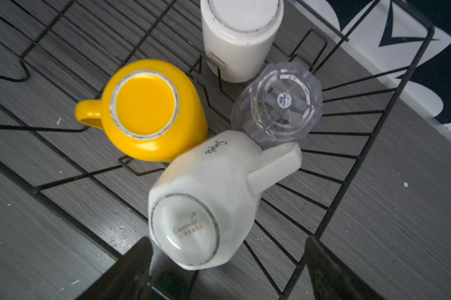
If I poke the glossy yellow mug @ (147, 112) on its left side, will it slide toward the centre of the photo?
yes
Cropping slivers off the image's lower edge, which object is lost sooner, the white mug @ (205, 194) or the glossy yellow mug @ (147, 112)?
the white mug
